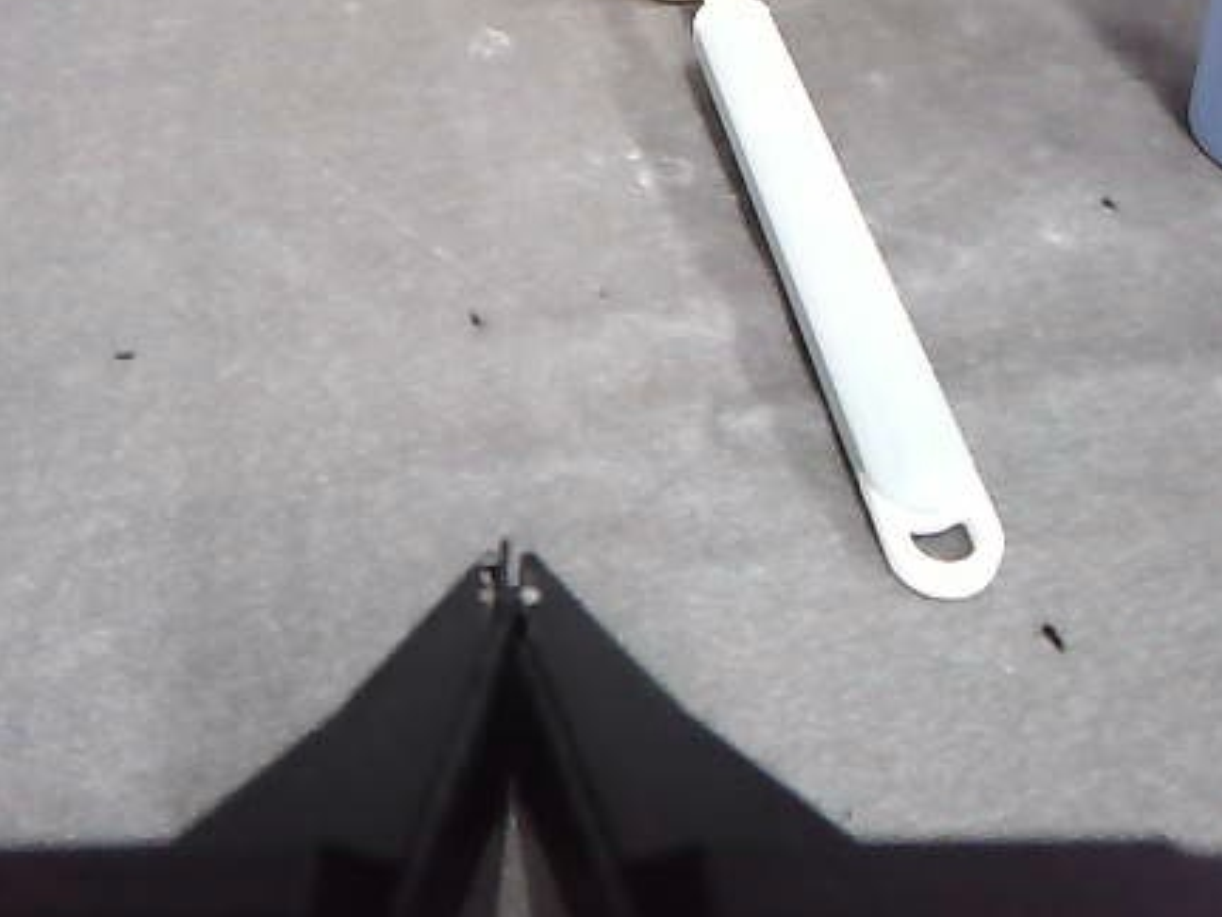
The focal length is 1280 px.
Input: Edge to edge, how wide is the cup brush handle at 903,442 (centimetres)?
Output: 1.9 centimetres
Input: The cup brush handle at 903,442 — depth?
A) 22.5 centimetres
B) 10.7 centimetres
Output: A
